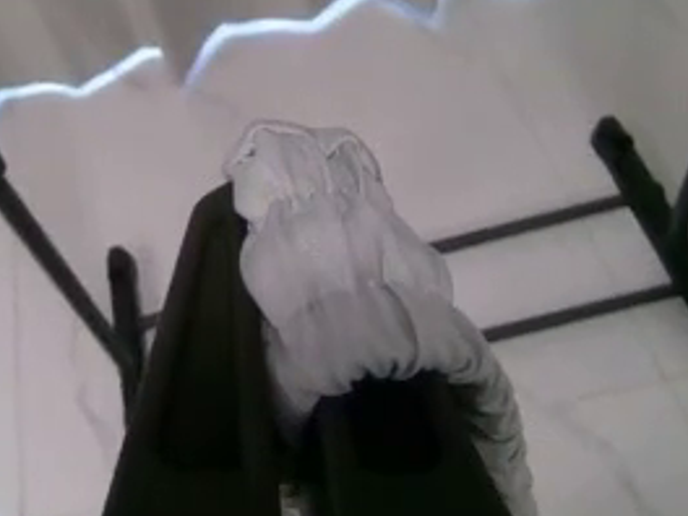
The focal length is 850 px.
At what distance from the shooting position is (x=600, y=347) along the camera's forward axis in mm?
1102

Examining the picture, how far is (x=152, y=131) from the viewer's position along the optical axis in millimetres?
1355

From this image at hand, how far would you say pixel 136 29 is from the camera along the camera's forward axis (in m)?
1.349

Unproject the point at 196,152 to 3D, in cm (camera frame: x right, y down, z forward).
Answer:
(-23.5, -16.7, 132.5)

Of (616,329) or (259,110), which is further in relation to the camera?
(259,110)

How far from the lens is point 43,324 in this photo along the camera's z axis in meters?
1.180

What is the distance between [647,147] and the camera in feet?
4.137

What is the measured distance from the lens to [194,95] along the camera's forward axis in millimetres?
1385

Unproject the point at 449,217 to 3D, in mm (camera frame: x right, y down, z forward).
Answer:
(141, -57, 1227)

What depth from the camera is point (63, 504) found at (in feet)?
3.413

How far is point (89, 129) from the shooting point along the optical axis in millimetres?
1369

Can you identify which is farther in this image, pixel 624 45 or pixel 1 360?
pixel 624 45

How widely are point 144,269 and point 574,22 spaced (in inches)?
30.49

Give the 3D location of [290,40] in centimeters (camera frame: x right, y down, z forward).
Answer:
(-9.3, -36.7, 142.6)

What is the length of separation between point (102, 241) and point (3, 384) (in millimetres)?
261

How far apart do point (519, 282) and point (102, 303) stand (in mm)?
575

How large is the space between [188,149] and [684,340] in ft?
2.416

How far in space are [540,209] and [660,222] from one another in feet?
0.483

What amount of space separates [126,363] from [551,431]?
520 mm

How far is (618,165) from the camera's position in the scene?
3.962 ft
